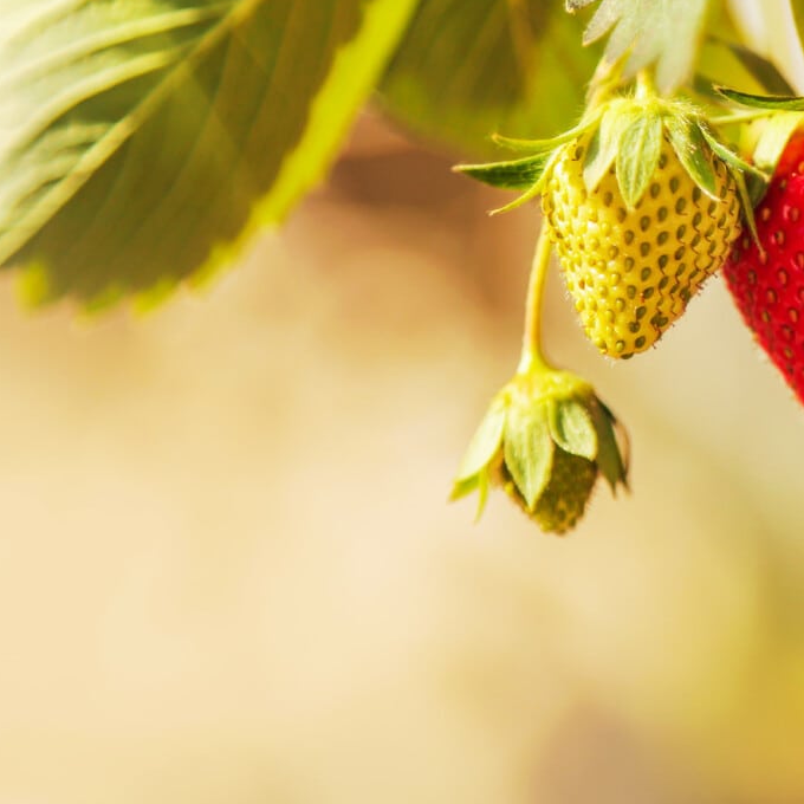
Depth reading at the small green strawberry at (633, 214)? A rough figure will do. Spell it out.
twenty-six centimetres
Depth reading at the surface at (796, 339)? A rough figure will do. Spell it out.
twenty-nine centimetres
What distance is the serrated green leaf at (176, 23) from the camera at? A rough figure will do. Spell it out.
thirty-one centimetres
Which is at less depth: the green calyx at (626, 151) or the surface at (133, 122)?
the green calyx at (626, 151)
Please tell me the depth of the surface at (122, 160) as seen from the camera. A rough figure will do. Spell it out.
thirty-one centimetres
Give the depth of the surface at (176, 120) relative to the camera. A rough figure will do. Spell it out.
thirty-one centimetres
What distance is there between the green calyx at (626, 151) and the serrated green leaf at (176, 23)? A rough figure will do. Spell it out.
seven centimetres
